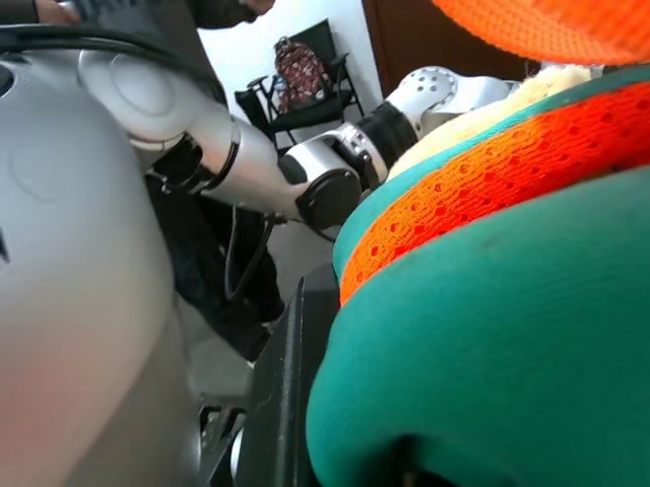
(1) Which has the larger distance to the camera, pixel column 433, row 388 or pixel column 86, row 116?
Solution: pixel column 86, row 116
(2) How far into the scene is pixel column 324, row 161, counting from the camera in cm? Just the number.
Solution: 32.7
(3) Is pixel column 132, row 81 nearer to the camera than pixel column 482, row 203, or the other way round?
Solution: pixel column 482, row 203
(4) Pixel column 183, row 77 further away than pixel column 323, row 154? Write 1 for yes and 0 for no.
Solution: 0
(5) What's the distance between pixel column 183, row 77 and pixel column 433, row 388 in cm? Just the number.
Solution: 24.3
